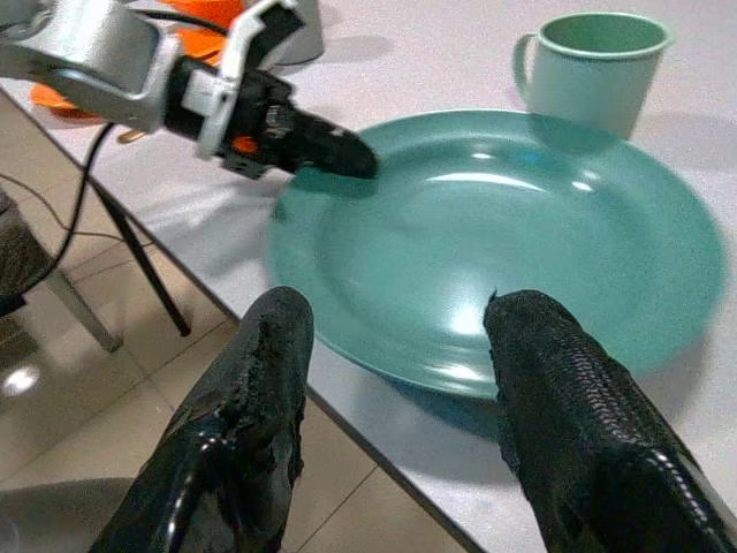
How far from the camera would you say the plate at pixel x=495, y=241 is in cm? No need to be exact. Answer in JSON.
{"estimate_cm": 27}

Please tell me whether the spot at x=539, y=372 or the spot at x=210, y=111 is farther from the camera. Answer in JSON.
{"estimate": "spot at x=210, y=111"}

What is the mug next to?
The mug is next to the big green plate.

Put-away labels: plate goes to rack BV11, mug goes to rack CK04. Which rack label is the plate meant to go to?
BV11

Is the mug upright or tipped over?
Upright

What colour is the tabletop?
White

